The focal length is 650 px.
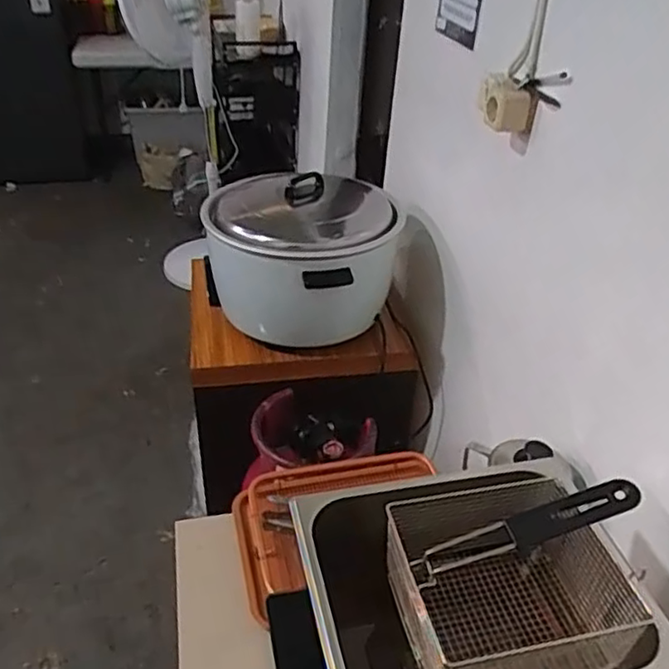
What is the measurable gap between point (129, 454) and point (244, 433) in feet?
2.061

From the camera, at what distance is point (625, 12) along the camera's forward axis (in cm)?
86.6

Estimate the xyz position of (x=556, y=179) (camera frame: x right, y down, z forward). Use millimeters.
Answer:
(364, -254, 1062)

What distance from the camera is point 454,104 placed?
134.0 centimetres

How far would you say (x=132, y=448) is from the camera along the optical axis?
78.58 inches

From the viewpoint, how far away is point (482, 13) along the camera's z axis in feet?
3.702

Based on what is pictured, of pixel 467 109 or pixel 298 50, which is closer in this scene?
pixel 467 109

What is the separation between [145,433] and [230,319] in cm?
77.2

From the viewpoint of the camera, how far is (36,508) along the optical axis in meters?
1.766

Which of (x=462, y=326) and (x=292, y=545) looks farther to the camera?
(x=462, y=326)

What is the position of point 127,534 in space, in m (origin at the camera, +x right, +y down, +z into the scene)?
(-0.540, 0.521, 1.684)

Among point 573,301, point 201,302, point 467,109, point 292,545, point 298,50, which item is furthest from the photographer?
point 298,50

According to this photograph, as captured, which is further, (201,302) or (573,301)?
(201,302)

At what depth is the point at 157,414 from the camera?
2096mm

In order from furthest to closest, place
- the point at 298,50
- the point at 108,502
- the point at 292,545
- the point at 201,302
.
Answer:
the point at 298,50 → the point at 108,502 → the point at 201,302 → the point at 292,545

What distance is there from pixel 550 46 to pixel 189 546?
92.4 cm

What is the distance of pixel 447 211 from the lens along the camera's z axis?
138.0 centimetres

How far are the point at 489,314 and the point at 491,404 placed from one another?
191mm

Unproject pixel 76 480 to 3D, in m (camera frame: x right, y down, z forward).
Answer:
(-0.771, 0.436, 1.932)

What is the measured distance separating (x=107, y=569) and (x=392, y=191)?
3.904 feet

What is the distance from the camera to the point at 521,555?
0.775 meters

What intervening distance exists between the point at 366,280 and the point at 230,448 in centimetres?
54.8

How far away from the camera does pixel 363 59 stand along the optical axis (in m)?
2.051
